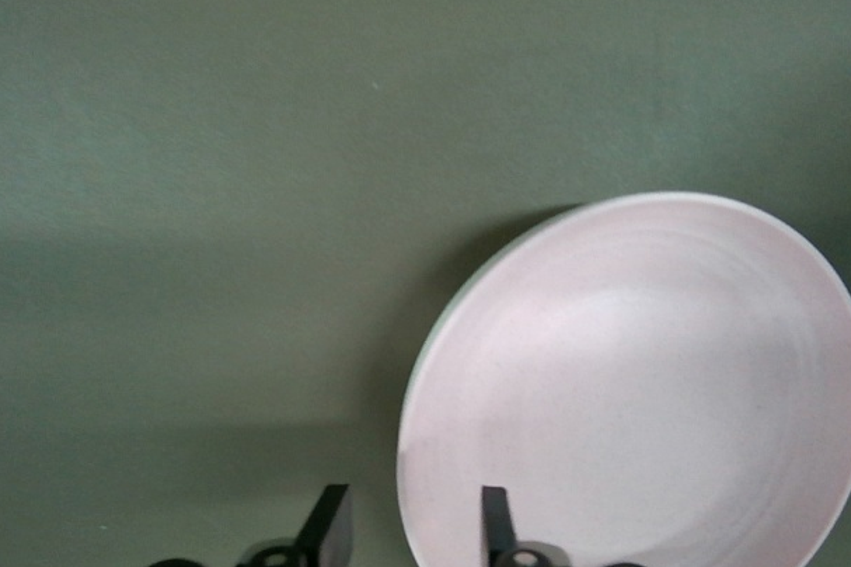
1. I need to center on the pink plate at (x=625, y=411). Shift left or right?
Pretty sure it's right.
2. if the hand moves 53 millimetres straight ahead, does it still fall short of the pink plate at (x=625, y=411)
Yes.
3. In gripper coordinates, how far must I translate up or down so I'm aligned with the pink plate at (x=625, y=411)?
It's 22 millimetres up.
